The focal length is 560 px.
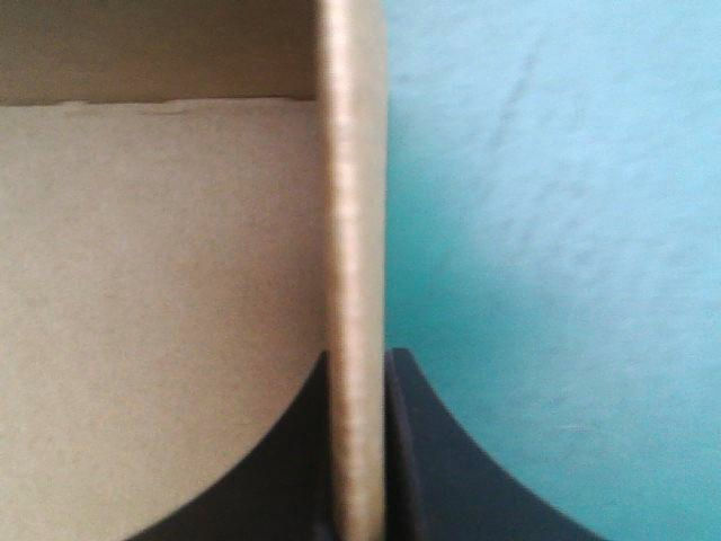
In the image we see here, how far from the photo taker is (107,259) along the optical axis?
175 millimetres

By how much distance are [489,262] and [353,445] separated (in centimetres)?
9.7

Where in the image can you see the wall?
[355, 225]

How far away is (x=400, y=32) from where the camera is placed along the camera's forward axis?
0.161 metres

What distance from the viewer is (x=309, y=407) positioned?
0.304 feet

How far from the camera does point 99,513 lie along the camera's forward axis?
0.622ft

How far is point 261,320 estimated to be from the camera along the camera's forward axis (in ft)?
0.567

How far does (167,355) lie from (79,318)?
0.031 m

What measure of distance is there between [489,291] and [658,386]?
0.055 metres

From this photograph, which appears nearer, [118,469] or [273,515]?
[273,515]

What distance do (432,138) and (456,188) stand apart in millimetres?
17

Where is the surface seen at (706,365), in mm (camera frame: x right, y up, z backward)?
(99, -35, -160)

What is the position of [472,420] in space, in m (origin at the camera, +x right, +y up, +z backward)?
(0.034, -0.054, -0.170)

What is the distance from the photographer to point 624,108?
157 millimetres

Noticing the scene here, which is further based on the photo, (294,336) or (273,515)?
(294,336)

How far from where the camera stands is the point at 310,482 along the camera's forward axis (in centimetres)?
7.1

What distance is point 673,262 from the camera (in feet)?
0.522
